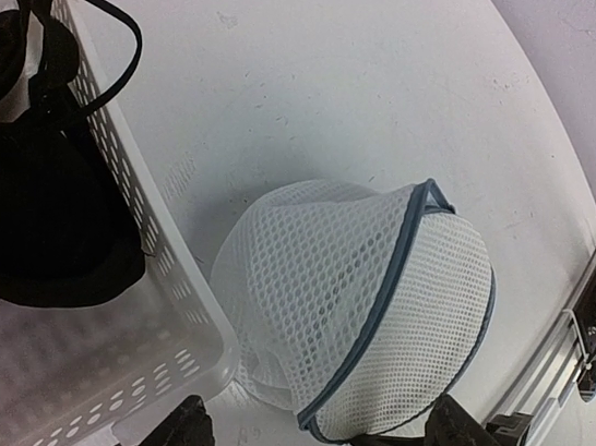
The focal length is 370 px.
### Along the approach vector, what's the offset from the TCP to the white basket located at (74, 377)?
5.5 cm

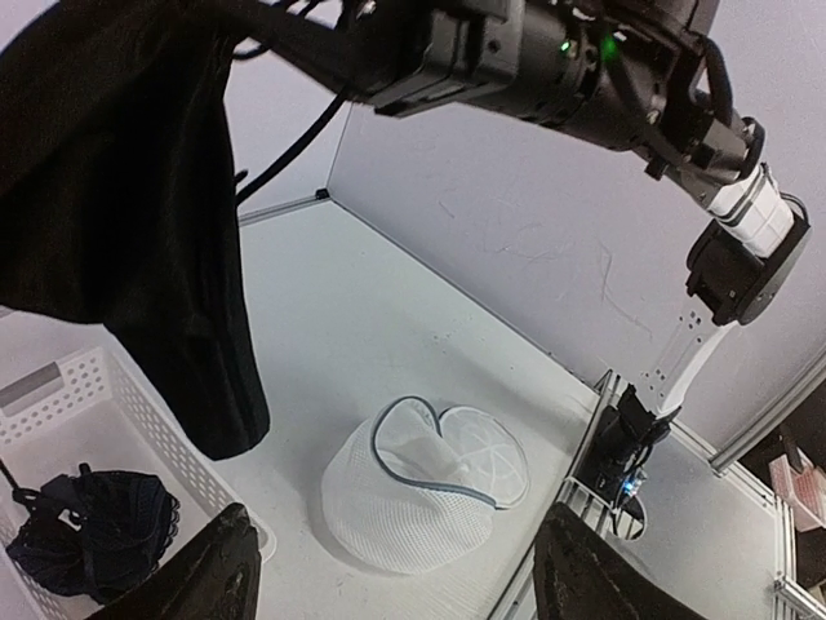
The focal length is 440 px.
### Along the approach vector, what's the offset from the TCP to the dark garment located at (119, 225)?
6.9 cm

